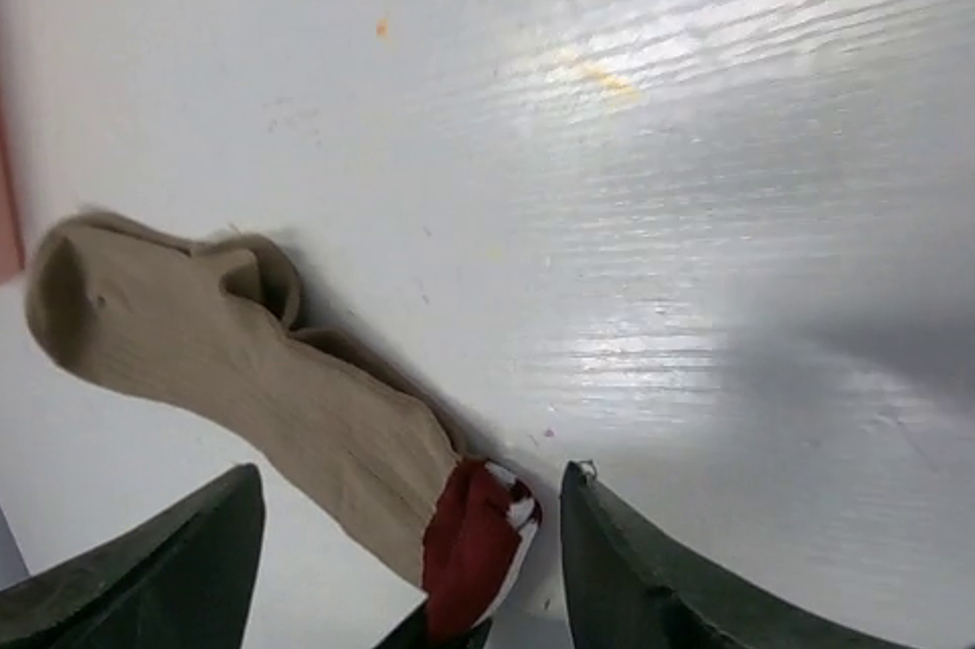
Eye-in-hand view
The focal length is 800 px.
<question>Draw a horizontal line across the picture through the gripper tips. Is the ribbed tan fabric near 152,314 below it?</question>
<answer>No.</answer>
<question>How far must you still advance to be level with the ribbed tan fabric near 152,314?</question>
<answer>Looking down the gripper's axis, the fingertips are behind the ribbed tan fabric near 152,314 by 6.7 inches.</answer>
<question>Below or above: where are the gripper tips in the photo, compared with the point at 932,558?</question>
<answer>The gripper tips appear above the point at 932,558 in the photo.</answer>
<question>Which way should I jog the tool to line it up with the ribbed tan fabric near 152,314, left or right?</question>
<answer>The ribbed tan fabric near 152,314 lies to the gripper's left.</answer>
